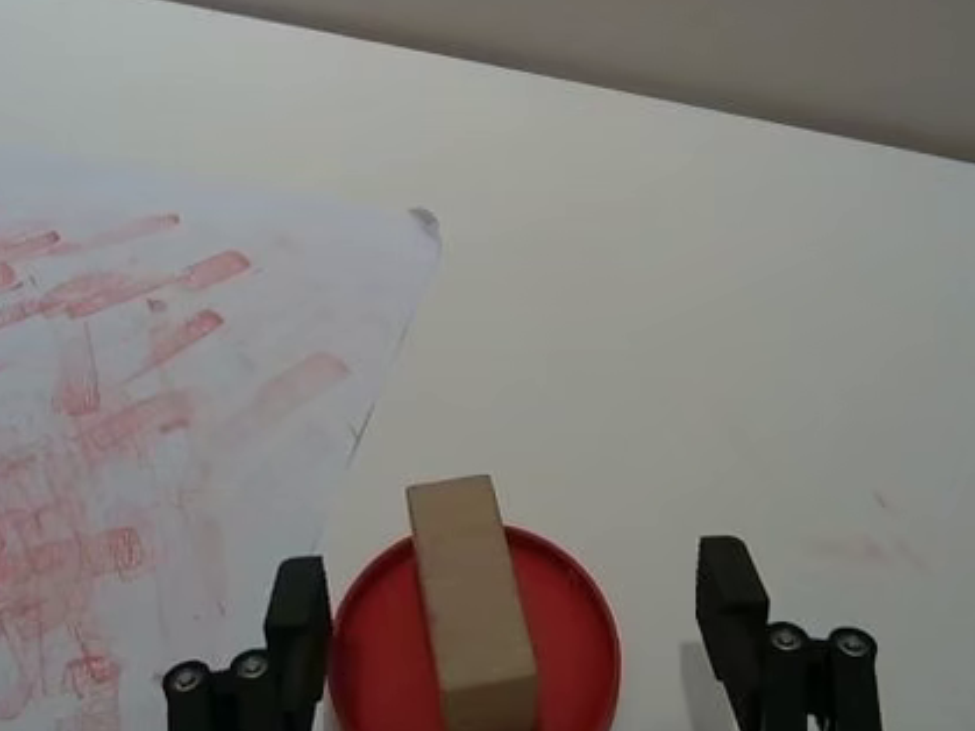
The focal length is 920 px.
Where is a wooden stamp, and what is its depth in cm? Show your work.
Position in the image: (471, 606)
Edges: (429, 619), (519, 604)
Apparent span = sqrt((519 - 429)^2 + (619 - 604)^2) = 91 px
True span ≈ 1.8 cm
Distance from the camera = focal length * true span / apparent span = 920 * 1.8 / 91 = 18.2 cm
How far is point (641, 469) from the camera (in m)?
0.248
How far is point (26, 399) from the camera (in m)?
0.253
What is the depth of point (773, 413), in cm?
26.3
